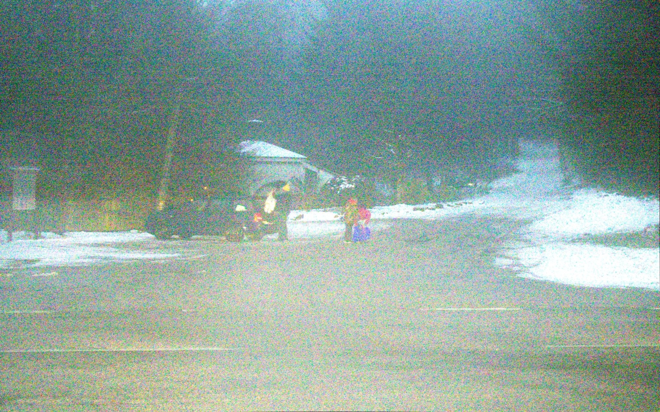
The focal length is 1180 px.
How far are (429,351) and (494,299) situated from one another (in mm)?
6216

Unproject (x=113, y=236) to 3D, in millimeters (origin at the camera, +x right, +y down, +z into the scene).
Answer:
(-6630, 1053, 36464)

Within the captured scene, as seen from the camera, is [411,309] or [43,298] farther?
[43,298]

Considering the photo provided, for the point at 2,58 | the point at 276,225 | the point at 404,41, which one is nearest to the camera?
the point at 2,58

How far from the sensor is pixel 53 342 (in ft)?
38.4

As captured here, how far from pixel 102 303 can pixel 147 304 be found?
66 cm

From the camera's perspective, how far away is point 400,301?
16.3m

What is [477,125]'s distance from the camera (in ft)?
221

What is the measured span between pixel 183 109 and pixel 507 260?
1690 centimetres

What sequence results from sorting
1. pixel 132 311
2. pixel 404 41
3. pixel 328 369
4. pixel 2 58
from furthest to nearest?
pixel 404 41
pixel 2 58
pixel 132 311
pixel 328 369

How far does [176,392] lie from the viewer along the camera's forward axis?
8.84m

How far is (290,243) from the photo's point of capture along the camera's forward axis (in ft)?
115

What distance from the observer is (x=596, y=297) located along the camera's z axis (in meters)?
17.6

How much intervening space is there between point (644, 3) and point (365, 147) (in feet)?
99.6

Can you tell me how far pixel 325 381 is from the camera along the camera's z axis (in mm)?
9461

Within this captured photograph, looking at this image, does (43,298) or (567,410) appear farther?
(43,298)

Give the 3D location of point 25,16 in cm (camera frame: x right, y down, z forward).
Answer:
(-855, -521, 3334)

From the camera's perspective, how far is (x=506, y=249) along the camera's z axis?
109ft

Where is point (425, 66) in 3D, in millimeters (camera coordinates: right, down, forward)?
(5515, -7587, 66276)

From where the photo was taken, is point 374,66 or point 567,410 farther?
point 374,66

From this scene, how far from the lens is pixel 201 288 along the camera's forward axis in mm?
18411

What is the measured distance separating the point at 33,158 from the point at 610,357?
1089 inches

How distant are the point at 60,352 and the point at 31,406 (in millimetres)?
2536
